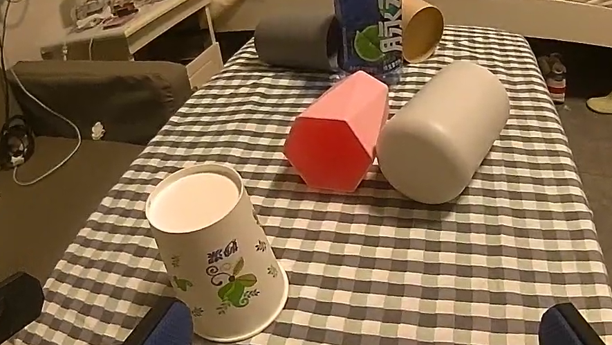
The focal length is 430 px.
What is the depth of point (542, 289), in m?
0.235
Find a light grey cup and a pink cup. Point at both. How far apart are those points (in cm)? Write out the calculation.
Light grey cup: pixel (441, 131), depth: about 26.1 cm
Pink cup: pixel (337, 134), depth: about 28.6 cm
Difference in the image plane: about 6.6 cm
Depth difference = 28.6 - 26.1 = 2.5 cm
Straight-line distance = sqrt(difference in the image plane^2 + depth difference^2) = sqrt(6.6^2 + 2.5^2) = 7.1 cm
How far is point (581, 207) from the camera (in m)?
0.285
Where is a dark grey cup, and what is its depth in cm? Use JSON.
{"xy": [296, 42], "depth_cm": 44.6}
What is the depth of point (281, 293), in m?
0.239
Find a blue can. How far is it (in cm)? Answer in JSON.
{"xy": [372, 37], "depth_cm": 39.5}
